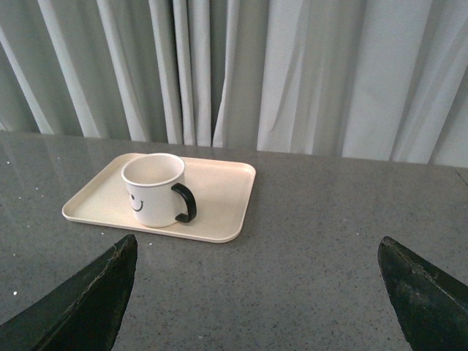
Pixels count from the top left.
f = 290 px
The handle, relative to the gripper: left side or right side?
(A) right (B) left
B
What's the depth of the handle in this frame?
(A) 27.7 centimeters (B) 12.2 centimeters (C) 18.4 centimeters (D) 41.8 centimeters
D
